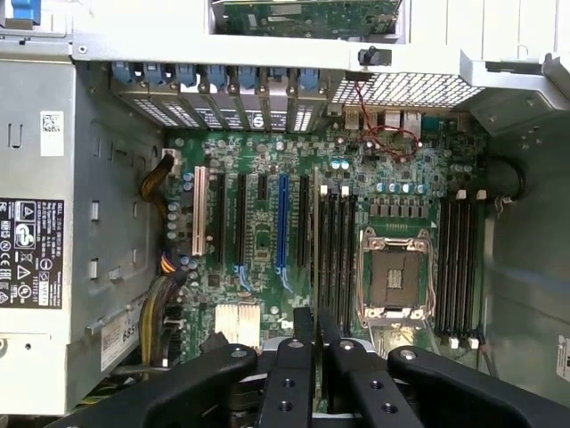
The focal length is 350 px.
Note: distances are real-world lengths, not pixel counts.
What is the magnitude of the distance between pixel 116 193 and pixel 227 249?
12.5cm

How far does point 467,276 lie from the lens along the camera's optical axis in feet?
1.172

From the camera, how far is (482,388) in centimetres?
8.4

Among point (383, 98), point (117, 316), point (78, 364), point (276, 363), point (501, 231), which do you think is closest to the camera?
point (276, 363)

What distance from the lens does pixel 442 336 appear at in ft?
1.171

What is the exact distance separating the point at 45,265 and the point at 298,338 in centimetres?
17.1

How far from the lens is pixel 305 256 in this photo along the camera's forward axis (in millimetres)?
355

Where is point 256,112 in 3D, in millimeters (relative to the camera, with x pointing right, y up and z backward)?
(-23, 86, -286)

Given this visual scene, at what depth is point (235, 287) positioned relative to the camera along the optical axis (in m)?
0.354

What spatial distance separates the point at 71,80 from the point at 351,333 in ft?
1.030

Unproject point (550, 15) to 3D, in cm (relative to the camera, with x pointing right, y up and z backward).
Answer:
(28.7, 21.8, -37.5)

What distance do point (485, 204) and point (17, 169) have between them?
0.391 meters

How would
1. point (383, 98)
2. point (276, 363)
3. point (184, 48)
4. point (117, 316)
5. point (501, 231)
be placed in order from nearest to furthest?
point (276, 363)
point (184, 48)
point (117, 316)
point (383, 98)
point (501, 231)

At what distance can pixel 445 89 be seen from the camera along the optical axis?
264 mm

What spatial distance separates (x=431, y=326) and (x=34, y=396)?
1.103 feet

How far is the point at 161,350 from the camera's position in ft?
0.952

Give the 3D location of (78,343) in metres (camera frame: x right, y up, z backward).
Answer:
(-0.130, -0.080, -0.220)

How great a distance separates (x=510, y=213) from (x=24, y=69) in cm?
39.2

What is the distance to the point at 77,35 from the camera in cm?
19.7

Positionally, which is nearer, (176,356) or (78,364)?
(78,364)

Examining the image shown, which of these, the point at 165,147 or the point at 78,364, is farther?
the point at 165,147

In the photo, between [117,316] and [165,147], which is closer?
[117,316]

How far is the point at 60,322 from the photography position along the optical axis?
20.7cm
